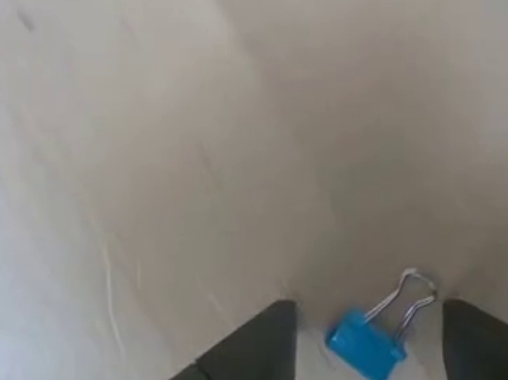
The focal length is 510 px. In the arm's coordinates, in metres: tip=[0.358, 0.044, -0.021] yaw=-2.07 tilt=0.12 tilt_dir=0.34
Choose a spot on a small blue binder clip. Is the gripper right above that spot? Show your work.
Small blue binder clip: pixel (369, 344)
Spot straight below the gripper: (376, 331)
Error right in the picture ≈ -0.002 m
Error up in the picture ≈ 0.001 m
Picture right, in the arm's axes = (cos(yaw), sin(yaw)) = (cos(-2.07), sin(-2.07)) = (-0.479, -0.878)
Picture up, in the arm's axes = (-sin(yaw), cos(yaw)) = (0.878, -0.479)
Move = error right × picture right + error up × picture up = -0.002 × (-0.479, -0.878) + 0.001 × (0.878, -0.479) = (0.002, 0.001) m
New position = tip + move = (0.358, 0.044) + (0.002, 0.001) = (0.360, 0.045) m
Distance to move = √(0.002² + 0.001²) = 0.002 m
Lined up (within 0.02 m)? 0.002 < 0.02, so yes
